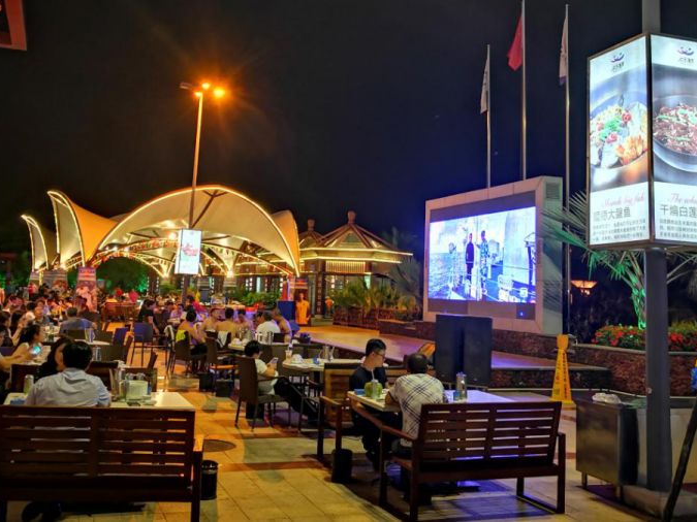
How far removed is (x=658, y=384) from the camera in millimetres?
4970

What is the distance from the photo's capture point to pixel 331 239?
3174 centimetres

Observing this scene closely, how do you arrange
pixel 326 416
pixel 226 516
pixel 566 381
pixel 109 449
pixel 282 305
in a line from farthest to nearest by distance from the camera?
pixel 282 305 > pixel 566 381 > pixel 326 416 > pixel 226 516 > pixel 109 449

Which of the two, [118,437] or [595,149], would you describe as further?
[595,149]

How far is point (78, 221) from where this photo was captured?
32586 millimetres

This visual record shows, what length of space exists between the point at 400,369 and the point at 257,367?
1.68 metres

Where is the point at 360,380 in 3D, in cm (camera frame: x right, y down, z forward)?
(11, 113, 602)

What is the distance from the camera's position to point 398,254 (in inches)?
1242

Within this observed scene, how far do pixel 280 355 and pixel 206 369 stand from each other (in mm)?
3068

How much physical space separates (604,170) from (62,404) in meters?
4.49

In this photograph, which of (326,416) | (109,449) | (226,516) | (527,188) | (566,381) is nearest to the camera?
(109,449)

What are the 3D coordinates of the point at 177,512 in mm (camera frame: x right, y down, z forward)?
(-1193, 1747, 4379)

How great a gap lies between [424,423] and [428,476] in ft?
1.17

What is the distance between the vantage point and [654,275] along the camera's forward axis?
5.15 m

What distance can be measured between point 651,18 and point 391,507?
429 centimetres

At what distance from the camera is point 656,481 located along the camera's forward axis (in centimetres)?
490

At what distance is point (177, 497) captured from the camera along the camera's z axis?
367 centimetres

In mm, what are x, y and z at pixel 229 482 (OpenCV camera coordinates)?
(-967, 1799, 5133)

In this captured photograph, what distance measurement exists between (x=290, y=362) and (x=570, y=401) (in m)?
4.73

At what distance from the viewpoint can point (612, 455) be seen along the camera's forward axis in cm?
508

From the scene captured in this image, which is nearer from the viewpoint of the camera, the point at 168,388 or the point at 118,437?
the point at 118,437

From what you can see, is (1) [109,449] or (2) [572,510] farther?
(2) [572,510]

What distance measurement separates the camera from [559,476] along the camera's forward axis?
185 inches
